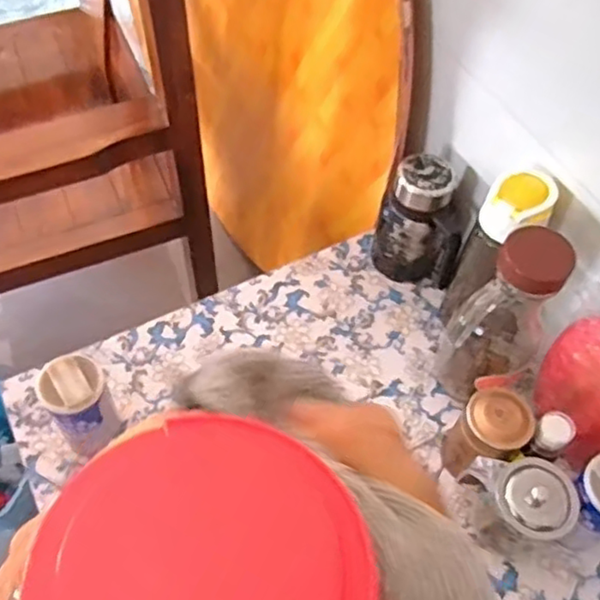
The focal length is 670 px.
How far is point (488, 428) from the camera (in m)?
0.662
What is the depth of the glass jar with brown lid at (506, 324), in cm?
68.9
